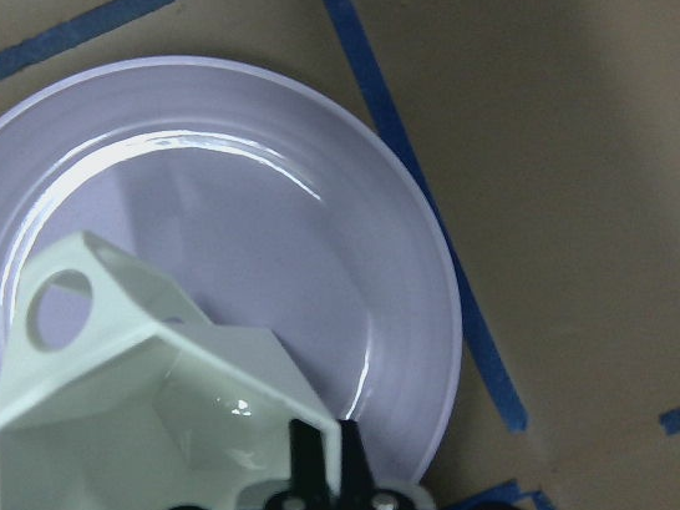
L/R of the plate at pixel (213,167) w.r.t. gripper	Left.
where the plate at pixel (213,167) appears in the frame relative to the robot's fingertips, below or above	Above.
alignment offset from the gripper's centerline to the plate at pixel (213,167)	0.04 metres to the left, 0.08 metres up.
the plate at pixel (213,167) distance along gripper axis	0.07 metres.
